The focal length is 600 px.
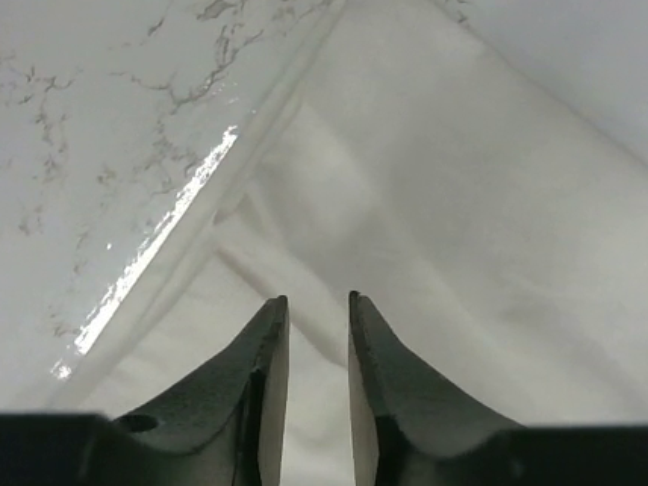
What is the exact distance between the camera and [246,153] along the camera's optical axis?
0.209 metres

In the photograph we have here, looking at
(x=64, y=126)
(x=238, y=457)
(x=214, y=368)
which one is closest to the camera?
(x=238, y=457)

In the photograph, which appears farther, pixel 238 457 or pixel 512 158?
pixel 512 158

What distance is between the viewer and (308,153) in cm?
20.9

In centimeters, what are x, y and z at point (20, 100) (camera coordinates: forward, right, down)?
(20.6, -10.7, -5.0)

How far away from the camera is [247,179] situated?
21.0cm

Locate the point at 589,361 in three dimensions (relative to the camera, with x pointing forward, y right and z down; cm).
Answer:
(21.7, 9.7, 4.3)

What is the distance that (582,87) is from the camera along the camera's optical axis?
0.207m

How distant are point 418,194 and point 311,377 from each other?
7.6cm

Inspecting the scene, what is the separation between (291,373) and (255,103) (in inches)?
3.83

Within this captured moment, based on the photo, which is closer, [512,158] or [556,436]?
[556,436]

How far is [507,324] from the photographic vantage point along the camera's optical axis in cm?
21.5

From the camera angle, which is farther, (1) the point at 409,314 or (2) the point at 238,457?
(1) the point at 409,314

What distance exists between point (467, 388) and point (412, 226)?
0.063 metres

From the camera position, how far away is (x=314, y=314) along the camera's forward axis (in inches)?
8.43

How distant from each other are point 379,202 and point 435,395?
13.0 centimetres

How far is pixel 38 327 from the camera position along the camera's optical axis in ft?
0.704

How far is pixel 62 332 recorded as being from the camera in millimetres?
215

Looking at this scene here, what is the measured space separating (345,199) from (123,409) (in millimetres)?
112

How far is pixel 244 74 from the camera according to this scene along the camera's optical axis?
0.206m

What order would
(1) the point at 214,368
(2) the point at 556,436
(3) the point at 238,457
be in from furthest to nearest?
1. (1) the point at 214,368
2. (3) the point at 238,457
3. (2) the point at 556,436

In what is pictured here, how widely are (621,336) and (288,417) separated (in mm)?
125

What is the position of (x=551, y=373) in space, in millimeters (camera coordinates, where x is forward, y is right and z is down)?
(217, 84, 48)
